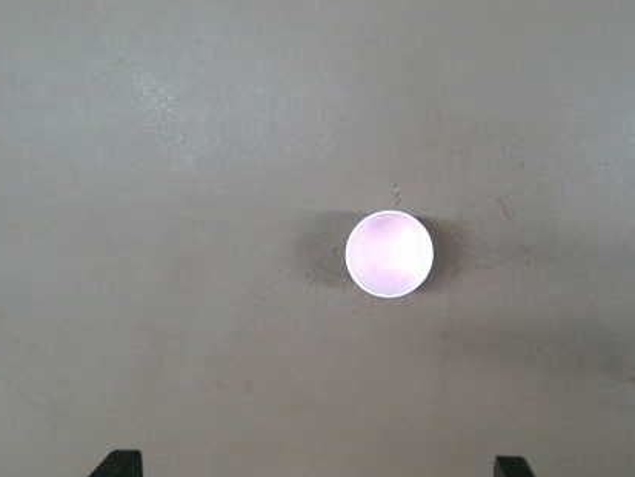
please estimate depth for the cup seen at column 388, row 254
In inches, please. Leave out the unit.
22.8
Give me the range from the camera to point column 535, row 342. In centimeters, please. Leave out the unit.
59.9
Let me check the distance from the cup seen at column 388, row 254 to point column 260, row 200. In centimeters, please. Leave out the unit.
14.2
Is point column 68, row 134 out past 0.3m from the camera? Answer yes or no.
Yes.
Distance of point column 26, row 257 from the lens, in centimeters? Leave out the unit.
64.9
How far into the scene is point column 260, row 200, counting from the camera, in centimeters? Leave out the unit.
61.4
